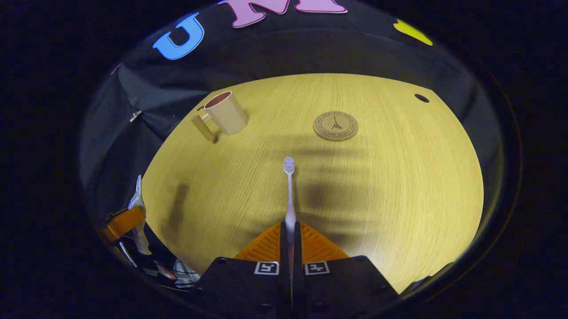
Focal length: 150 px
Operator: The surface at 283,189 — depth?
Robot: 21.1 cm
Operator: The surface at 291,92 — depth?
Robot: 37.2 cm
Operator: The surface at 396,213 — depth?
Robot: 14.1 cm
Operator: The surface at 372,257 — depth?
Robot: 11.9 cm
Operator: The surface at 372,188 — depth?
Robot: 17.3 cm
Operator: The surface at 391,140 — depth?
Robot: 20.4 cm
